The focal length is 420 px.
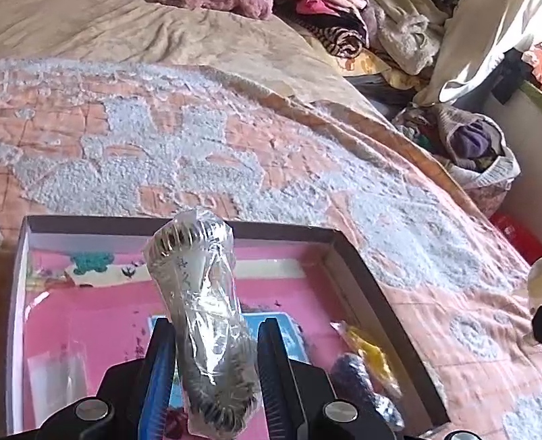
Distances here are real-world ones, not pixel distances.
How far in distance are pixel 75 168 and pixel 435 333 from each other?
1.383 ft

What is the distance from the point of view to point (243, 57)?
0.964m

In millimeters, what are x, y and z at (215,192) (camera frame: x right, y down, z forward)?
(-62, -31, 468)

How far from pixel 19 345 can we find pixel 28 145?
272mm

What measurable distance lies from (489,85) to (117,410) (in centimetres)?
216.9

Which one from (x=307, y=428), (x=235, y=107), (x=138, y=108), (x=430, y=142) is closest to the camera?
(x=307, y=428)

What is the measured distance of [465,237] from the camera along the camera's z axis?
0.602m

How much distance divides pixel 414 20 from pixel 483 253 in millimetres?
1381

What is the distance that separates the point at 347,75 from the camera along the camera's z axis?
64.53 inches

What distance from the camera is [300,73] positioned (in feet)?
3.238

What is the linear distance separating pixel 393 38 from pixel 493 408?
1.613 metres

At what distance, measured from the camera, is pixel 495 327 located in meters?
0.459

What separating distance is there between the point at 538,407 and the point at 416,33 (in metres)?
1.618

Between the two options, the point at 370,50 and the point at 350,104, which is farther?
the point at 370,50

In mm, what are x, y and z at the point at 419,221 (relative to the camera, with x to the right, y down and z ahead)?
(224, 0, 598)

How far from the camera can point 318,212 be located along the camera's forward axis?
1.681 ft

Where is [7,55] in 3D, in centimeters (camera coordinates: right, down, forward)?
(-46.2, -30.5, 59.5)

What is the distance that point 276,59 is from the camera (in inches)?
41.18

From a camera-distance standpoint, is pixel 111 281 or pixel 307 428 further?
pixel 111 281

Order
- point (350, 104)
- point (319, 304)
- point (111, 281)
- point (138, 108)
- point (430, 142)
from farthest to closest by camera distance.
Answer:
point (430, 142)
point (350, 104)
point (138, 108)
point (319, 304)
point (111, 281)

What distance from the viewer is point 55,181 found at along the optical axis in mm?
380

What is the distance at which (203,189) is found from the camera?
1.531 ft
